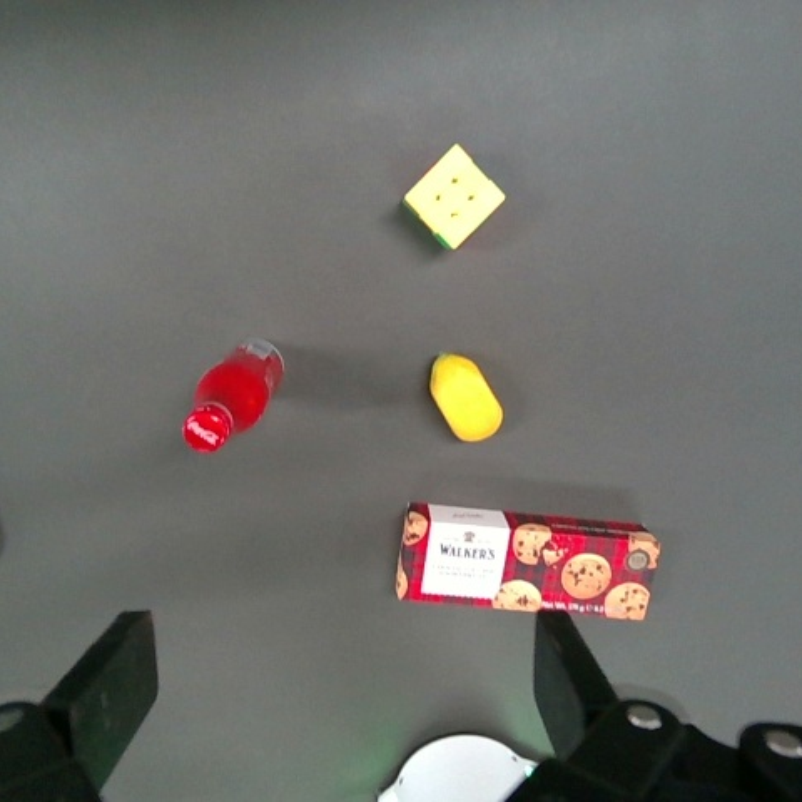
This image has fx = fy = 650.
Input: Do you agree or disagree: the gripper isn't to the left of the lemon in the wrist camera image.
Output: disagree
Input: Trading the positions of the lemon and the bottle at (x=231, y=396), which of them, the bottle at (x=231, y=396) or the lemon, moves to the right?
Output: the bottle
Input: Which of the gripper's sides, left or right, faces away from the bottle at (x=231, y=396) from the wrist camera's view?
Output: right
